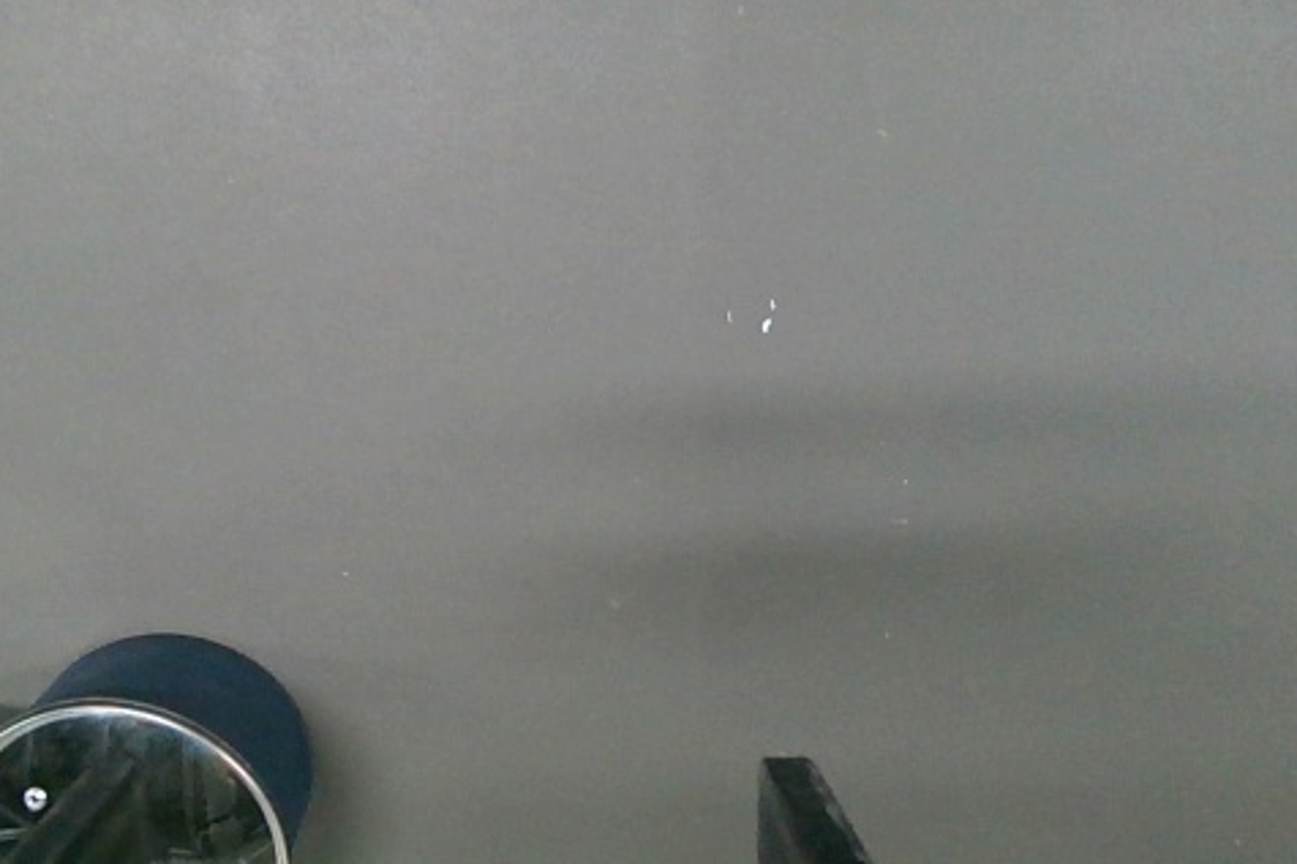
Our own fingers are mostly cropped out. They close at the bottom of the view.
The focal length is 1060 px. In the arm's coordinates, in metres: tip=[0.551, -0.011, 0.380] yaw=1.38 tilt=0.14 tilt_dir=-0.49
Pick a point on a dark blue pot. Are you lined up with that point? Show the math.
Dark blue pot: at (202, 693)
Where the gripper would land: (533, 388)
Offset right in the picture: about -0.173 m
Offset up in the picture: about -0.152 m
Picture right, in the arm's axes = (cos(yaw), sin(yaw)) = (cos(1.38), sin(1.38)) = (0.190, 0.982)
Picture up, in the arm's axes = (-sin(yaw), cos(yaw)) = (-0.982, 0.190)
Move = offset right * picture right + offset up * picture up = -0.173 * (0.190, 0.982) + (-0.152) * (-0.982, 0.190) = (0.116, -0.199) m
Goal = tip + move = (0.551, -0.011) + (0.116, -0.199) = (0.667, -0.210) m
Length of the move = sqrt(0.116^2 + (-0.199)^2) = 0.230 m
Lined up (within 0.02 m)? 0.230 >= 0.02, so no
